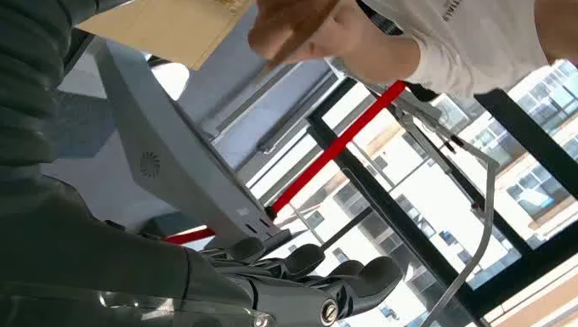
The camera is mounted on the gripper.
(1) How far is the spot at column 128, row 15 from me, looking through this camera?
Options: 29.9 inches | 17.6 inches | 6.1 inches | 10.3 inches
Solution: 17.6 inches
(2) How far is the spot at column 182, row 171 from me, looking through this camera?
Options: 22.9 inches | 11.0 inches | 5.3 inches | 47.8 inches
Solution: 47.8 inches
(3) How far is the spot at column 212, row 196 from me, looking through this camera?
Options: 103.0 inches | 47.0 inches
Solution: 47.0 inches
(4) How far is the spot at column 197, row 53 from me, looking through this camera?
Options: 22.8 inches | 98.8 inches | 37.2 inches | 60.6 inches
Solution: 22.8 inches
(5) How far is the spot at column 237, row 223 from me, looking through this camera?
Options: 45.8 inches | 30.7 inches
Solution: 45.8 inches
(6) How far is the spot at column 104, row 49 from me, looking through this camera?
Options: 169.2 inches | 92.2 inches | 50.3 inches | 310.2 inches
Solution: 50.3 inches
